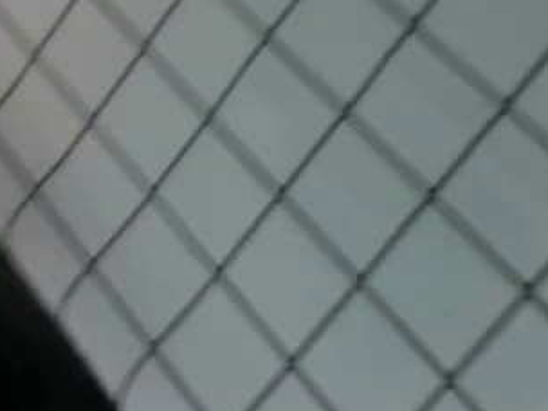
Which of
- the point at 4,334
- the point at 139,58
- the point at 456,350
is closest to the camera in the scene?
the point at 456,350

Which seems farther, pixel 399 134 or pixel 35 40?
pixel 35 40

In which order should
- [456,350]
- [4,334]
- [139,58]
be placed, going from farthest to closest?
1. [4,334]
2. [139,58]
3. [456,350]

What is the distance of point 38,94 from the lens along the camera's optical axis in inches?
18.90

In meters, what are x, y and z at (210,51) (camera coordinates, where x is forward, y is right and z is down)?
(0.431, -0.025, -0.060)

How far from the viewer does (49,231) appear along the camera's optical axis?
0.463 meters

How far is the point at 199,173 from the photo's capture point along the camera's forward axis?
0.424 meters

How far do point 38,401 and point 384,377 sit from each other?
1148mm

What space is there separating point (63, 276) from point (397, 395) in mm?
162

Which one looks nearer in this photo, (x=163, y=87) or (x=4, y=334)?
(x=163, y=87)

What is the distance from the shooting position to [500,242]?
34.8cm

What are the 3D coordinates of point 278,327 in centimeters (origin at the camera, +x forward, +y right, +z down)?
(39.1, 0.1, 4.4)

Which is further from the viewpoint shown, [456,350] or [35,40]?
[35,40]

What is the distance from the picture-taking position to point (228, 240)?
0.410m

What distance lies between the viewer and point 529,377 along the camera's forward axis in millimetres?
334

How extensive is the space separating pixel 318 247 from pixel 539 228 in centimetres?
8.3

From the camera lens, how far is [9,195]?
0.480m

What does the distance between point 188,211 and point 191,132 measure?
0.102ft

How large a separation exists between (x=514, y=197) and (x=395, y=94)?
6.0 cm

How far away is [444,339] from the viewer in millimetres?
353

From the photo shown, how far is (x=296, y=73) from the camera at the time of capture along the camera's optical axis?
0.405m

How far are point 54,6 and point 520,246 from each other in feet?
0.800

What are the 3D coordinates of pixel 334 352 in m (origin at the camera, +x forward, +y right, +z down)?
(0.375, 0.021, 0.051)
